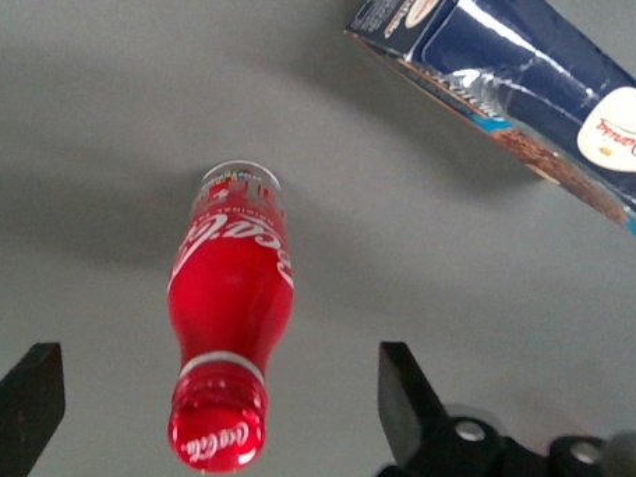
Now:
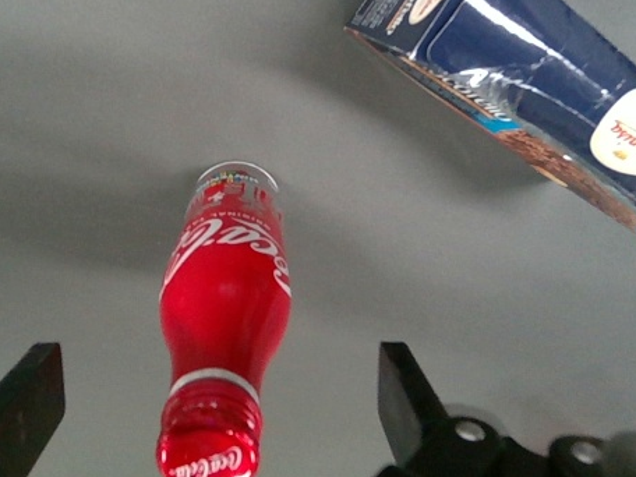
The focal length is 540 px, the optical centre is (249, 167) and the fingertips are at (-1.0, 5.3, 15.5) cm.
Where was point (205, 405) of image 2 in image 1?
[214, 384]
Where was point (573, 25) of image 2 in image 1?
[560, 29]
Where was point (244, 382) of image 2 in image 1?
[250, 365]
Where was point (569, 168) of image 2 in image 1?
[560, 165]
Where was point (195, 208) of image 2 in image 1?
[201, 205]
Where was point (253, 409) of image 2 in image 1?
[259, 390]
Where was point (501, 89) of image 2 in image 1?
[492, 89]
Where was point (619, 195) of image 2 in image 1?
[607, 191]
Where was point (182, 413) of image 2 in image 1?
[192, 392]
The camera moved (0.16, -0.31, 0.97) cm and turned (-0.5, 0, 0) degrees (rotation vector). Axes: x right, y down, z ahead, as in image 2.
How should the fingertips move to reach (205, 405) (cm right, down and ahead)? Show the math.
In image 1: (214, 384)
Lens distortion: small
Without the rotation = (214, 384) rotated by (0.5, 0, 0) degrees = (214, 379)
Shift in y = 379 - 405 = -26 px
Pixels from centre = 379 - 167 = 212 px
Depth = (focal length · move down - pixels from centre · move ahead) / shift = (540 · (-0.31) - 212 · 0.97) / (-26) = (-167.4 - 205.64) / (-26) = -373.04 / (-26) = 14.3 cm
Right of the camera = (x - centre x) · depth / focal length = (205 - 249) · 14.3 / 540 = -1.2 cm
Down from the camera = (y - centre y) · depth / focal length = (405 - 167) · 14.3 / 540 = 6.3 cm
From the fingertips = (right, down, depth) - fingertips = (-1.2, 6.3, 14.3) - (-1.0, 5.3, 15.5) = (-0.2, 1.0, -1.2) cm
Would closing now pinch that exact spot? yes
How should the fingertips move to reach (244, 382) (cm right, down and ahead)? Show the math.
In image 1: (250, 365)
Lens distortion: small
Without the rotation = (250, 365) rotated by (0.5, 0, 0) degrees = (250, 360)
Shift in y = 360 - 382 = -22 px
Pixels from centre = 360 - 167 = 193 px
Depth = (focal length · move down - pixels from centre · move ahead) / shift = (540 · (-0.31) - 193 · 0.97) / (-22) = (-167.4 - 187.21) / (-22) = -354.61 / (-22) = 16.1 cm
Right of the camera = (x - centre x) · depth / focal length = (244 - 249) · 16.1 / 540 = -0.1 cm
Down from the camera = (y - centre y) · depth / focal length = (382 - 167) · 16.1 / 540 = 6.4 cm
From the fingertips = (right, down, depth) - fingertips = (-0.1, 6.4, 16.1) - (-1.0, 5.3, 15.5) = (0.9, 1.1, 0.6) cm
Would closing now pinch that exact spot? maybe
